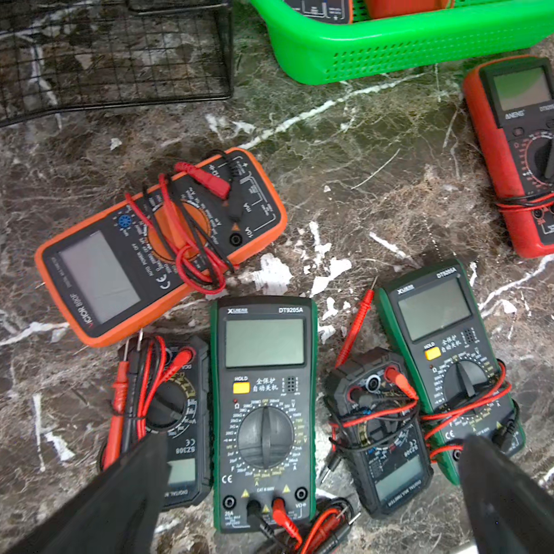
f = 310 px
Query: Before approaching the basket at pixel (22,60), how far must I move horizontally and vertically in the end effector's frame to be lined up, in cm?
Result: left by 24cm, then up by 12cm
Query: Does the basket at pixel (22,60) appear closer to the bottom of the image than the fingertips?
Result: no
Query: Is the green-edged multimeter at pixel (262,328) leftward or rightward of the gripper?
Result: left
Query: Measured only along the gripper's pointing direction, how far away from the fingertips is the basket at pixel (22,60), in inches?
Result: approx. 10in
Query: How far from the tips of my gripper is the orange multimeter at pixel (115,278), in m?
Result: approx. 0.19m
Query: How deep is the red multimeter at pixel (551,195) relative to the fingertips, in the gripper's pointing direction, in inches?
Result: approx. 9in
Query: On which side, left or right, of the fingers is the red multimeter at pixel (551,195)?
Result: right
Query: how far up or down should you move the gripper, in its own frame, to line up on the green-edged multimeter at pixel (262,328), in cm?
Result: down by 6cm
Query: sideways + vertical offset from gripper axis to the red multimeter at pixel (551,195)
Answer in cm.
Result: right by 22cm, then up by 2cm
